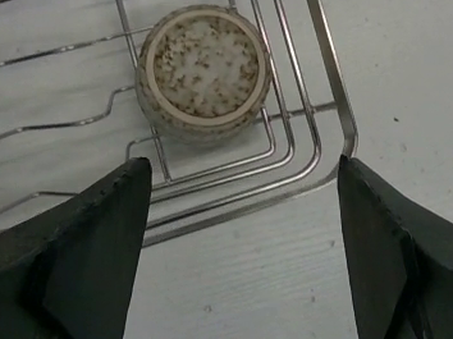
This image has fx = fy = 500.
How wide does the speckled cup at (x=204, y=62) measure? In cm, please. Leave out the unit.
6.2
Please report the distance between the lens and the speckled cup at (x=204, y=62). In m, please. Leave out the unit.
0.244
